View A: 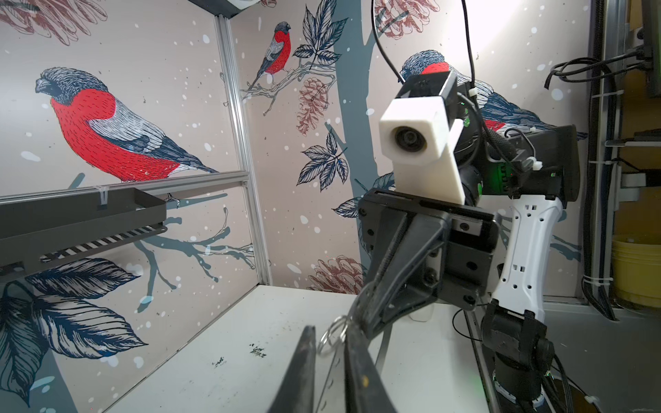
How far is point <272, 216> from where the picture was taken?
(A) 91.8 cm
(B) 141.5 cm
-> A
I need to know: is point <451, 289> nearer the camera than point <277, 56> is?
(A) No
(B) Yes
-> B
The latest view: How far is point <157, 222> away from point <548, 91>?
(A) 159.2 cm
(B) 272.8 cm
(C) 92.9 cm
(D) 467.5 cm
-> C
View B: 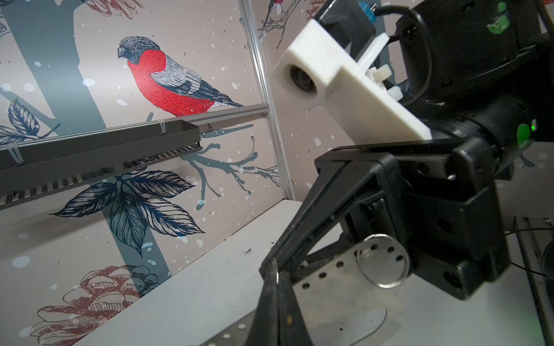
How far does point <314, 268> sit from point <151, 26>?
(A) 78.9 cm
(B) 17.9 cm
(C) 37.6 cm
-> A
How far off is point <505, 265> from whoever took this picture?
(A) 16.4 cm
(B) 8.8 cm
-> B
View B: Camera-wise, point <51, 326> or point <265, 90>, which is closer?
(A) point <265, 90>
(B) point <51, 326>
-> B
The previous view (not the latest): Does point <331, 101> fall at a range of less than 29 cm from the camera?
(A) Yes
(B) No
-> B
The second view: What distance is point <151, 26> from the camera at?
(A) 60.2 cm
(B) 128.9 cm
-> A
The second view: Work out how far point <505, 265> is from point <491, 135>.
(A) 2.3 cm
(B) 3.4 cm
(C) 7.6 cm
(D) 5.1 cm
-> C
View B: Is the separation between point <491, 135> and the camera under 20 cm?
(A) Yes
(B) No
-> A
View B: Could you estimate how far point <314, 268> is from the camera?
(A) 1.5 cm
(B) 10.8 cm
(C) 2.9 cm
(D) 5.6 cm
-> B
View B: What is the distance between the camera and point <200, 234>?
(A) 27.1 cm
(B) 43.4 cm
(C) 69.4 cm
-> C
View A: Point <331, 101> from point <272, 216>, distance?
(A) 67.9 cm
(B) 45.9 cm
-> B
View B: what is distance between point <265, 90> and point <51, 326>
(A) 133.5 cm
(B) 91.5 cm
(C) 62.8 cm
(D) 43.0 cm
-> B
